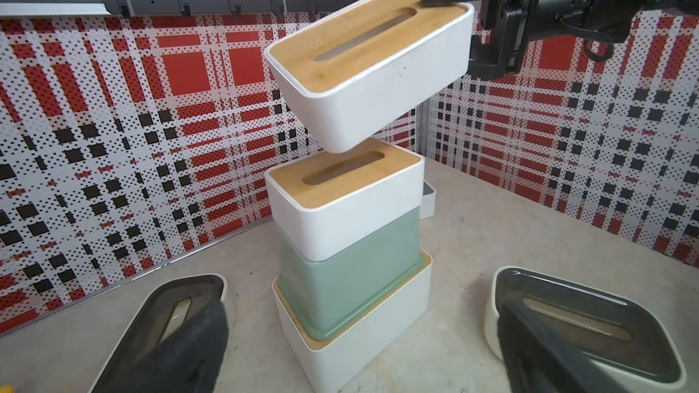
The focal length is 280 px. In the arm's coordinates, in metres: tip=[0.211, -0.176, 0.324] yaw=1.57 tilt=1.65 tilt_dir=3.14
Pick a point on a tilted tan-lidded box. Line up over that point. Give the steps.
Tilted tan-lidded box: at (368, 53)
Spot straight below the gripper: below the image
Gap right in the image ≈ 0.010 m
Gap up in the image ≈ 0.184 m
Image right, in the arm's axes = (cos(yaw), sin(yaw)) = (cos(1.57), sin(1.57)) = (0.001, 1.000)
Image up, in the arm's axes = (-sin(yaw), cos(yaw)) = (-1.000, 0.001)
Move = gap right × image right + gap up × image up = 0.010 × (0.001, 1.000) + 0.184 × (-1.000, 0.001) = (-0.184, 0.010) m
Target = tip + move = (0.211, -0.176) + (-0.184, 0.010) = (0.027, -0.166) m
Length of the move = √((-0.184)² + 0.010²) = 0.184 m
Lined up already (within 0.02 m)? 0.184 ≥ 0.02, so no
